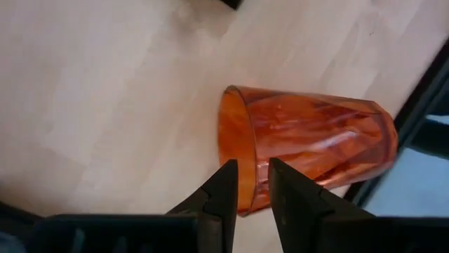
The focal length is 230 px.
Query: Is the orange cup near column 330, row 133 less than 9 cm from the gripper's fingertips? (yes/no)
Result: Yes
